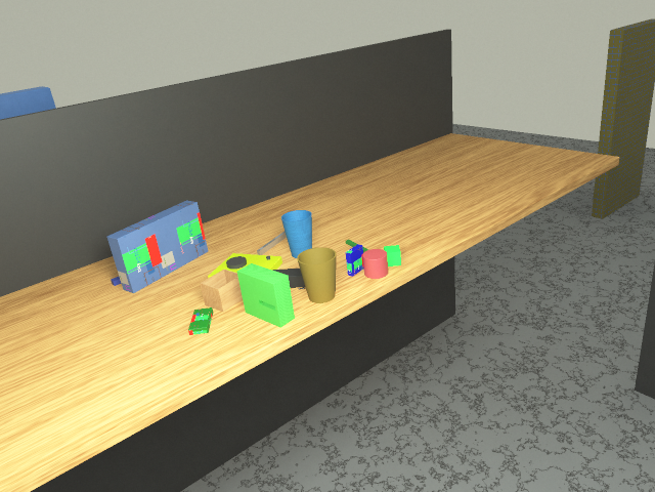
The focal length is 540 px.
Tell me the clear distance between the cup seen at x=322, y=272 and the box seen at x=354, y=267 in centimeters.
6.5 centimeters
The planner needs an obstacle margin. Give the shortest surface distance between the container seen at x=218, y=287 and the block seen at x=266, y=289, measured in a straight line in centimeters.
4.5 centimeters
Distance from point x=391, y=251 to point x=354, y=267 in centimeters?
9.3 centimeters
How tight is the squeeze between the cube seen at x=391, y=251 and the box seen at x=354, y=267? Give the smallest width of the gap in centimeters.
4.9 centimeters
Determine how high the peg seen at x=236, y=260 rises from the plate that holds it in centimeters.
1.0 centimeters
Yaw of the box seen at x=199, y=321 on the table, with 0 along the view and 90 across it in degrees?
1°
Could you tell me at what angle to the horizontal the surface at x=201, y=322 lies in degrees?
1°
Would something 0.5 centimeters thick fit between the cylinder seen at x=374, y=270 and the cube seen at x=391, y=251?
Yes
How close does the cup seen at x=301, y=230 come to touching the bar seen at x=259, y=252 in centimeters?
7.0 centimeters
